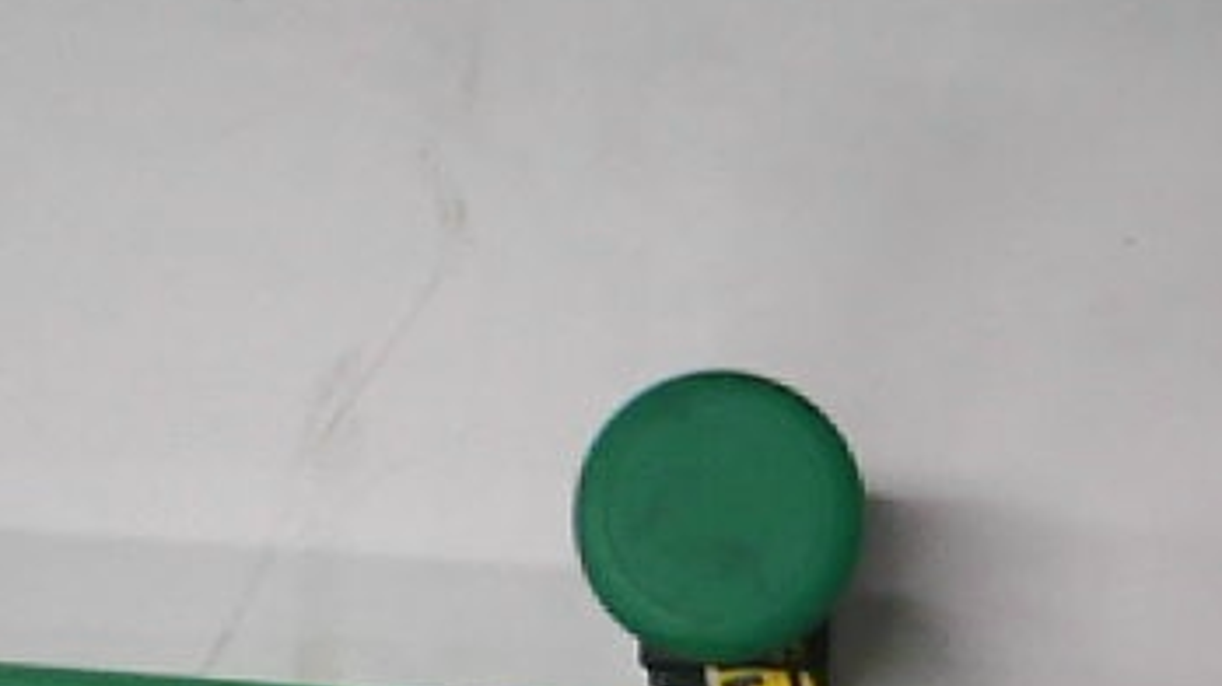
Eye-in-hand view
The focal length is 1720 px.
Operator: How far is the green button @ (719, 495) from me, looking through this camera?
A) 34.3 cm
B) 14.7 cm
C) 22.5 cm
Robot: C
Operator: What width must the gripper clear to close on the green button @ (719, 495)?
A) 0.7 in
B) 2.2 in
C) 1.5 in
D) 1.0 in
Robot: C
